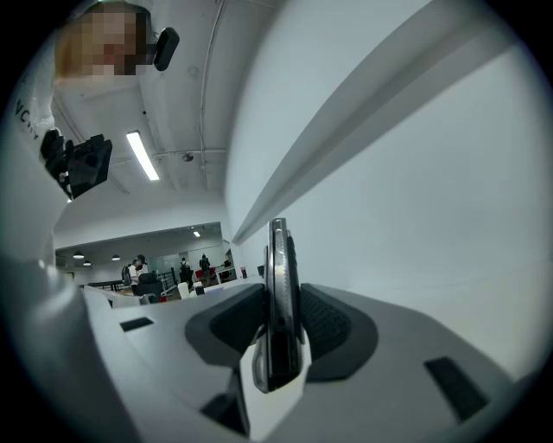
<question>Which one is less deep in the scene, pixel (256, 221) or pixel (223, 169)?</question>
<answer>Pixel (256, 221).</answer>
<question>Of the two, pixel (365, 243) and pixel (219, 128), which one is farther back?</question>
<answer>Pixel (219, 128).</answer>
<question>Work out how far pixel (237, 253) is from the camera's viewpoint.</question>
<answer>About 334 cm.</answer>
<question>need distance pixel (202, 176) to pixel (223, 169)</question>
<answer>About 77 cm.</answer>
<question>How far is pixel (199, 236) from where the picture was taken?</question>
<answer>About 499 cm.</answer>
